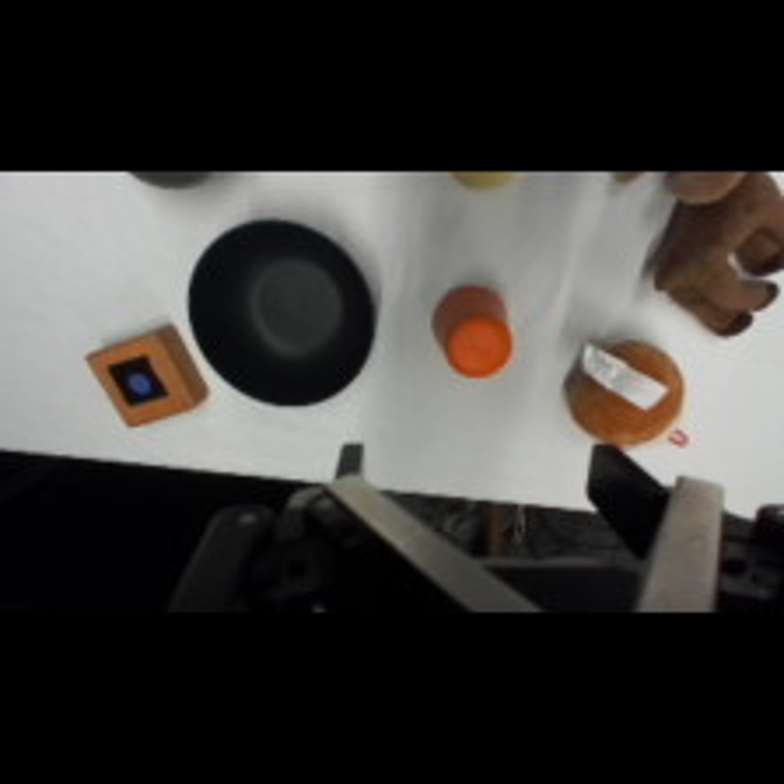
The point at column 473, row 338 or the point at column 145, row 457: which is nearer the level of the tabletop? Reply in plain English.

The point at column 145, row 457 is lower.

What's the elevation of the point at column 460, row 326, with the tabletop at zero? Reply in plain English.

Its height is 8.1 cm.

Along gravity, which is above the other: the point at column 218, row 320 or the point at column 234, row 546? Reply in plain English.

The point at column 234, row 546 is higher.

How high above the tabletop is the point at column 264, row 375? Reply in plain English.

It's 3.2 cm up.

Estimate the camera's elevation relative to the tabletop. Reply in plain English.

The camera is at 44.4 cm.

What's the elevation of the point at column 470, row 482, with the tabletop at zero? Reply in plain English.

Its height is 0.0 cm.

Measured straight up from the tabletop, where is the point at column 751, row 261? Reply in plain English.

Its height is 2.5 cm.

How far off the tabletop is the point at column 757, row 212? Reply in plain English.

It's 5.7 cm up.

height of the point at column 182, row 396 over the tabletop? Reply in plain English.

It's 3.4 cm up.

